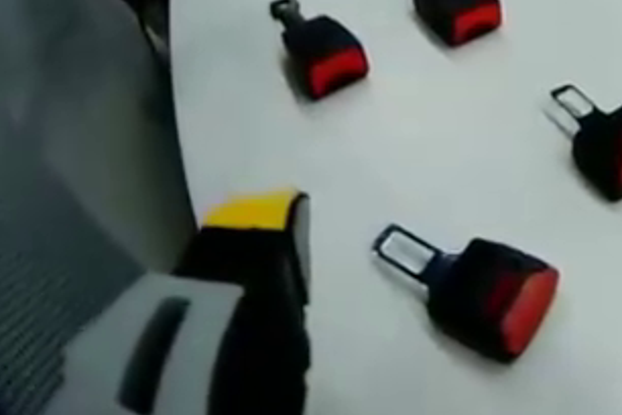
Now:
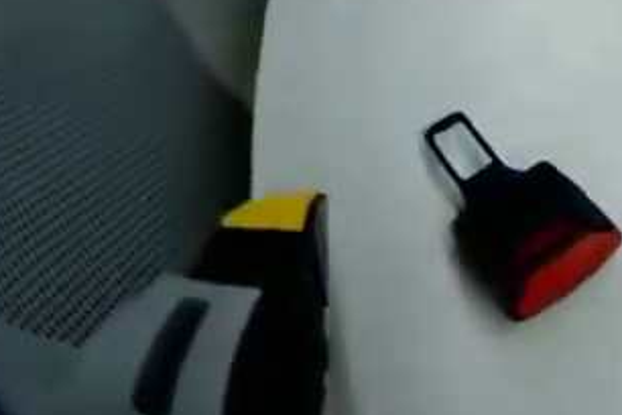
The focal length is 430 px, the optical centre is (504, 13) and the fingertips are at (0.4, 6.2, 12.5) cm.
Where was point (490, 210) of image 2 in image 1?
[447, 285]
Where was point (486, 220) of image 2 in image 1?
[447, 293]
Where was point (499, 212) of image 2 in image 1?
[454, 284]
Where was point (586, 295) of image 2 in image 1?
[549, 327]
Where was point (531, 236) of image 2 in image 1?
[489, 291]
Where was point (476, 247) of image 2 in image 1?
[447, 318]
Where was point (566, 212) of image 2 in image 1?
[509, 266]
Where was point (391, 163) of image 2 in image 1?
[353, 279]
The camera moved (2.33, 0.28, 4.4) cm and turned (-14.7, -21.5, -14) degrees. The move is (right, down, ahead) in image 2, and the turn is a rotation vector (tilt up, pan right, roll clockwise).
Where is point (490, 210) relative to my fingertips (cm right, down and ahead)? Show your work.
Same point in image 1: (447, 285)
Lens distortion: too large to triangulate
Depth by eye ≈ 14.1 cm
Right of the camera ≈ -0.5 cm
Down from the camera ≈ 7.0 cm
From the fingertips = (right, down, depth) - fingertips = (-0.5, 7.0, 14.1) - (0.4, 6.2, 12.5) = (-0.9, 0.8, 1.6) cm
Between the fingers? no
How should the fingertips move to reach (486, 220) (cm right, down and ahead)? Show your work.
Same point in image 1: (447, 293)
Lens distortion: too large to triangulate
Depth by eye ≈ 13.9 cm
Right of the camera ≈ -0.6 cm
Down from the camera ≈ 7.3 cm
From the fingertips = (right, down, depth) - fingertips = (-0.6, 7.3, 13.9) - (0.4, 6.2, 12.5) = (-1.0, 1.1, 1.4) cm
Between the fingers? maybe
